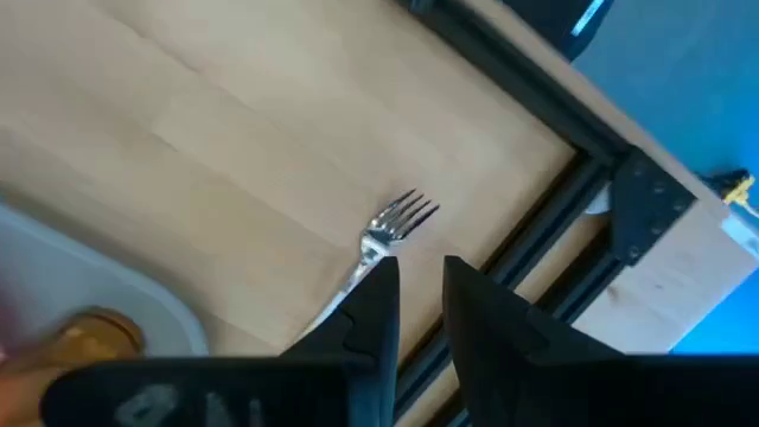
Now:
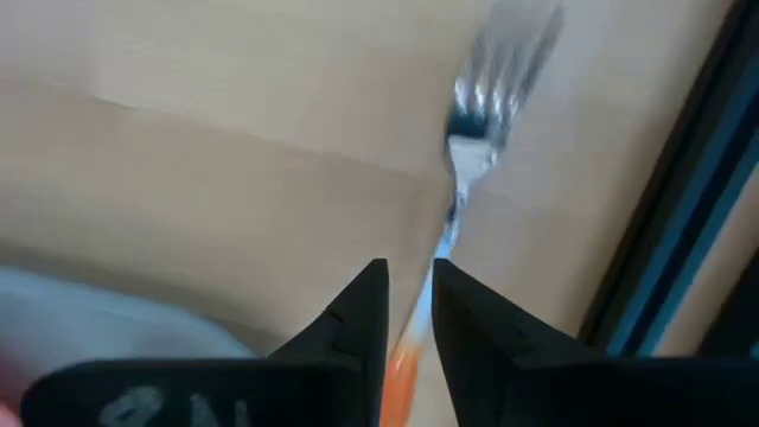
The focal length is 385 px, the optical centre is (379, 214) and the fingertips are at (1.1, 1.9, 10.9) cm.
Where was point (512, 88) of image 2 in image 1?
[401, 227]
